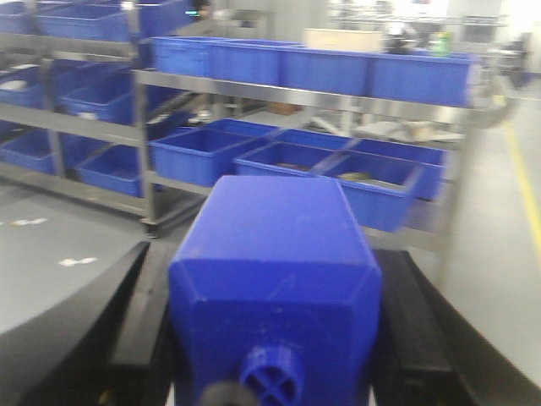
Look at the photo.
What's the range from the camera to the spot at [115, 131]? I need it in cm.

211.5 centimetres.

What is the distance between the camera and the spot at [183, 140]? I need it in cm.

217.7 centimetres.

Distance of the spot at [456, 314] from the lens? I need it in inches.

3.5 inches.

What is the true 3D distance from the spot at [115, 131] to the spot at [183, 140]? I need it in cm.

34.2 centimetres.

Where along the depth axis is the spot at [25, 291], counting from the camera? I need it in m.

1.850 metres.

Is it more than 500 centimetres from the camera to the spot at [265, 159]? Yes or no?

No.

